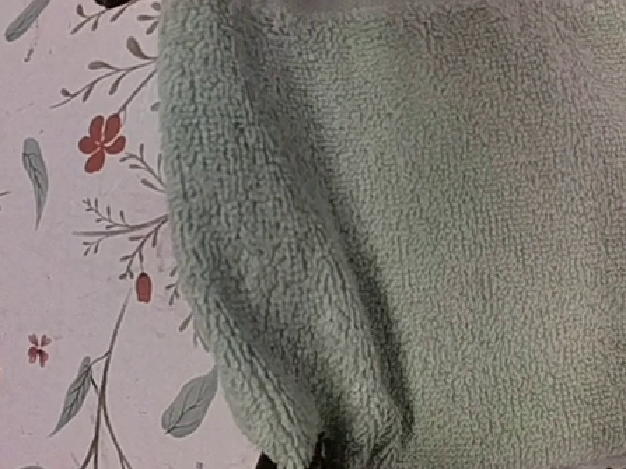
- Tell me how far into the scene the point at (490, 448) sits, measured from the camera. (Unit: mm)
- 102 millimetres
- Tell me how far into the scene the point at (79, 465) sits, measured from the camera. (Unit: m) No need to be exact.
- 0.13 metres
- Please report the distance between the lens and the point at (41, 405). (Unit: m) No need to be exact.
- 0.13 metres
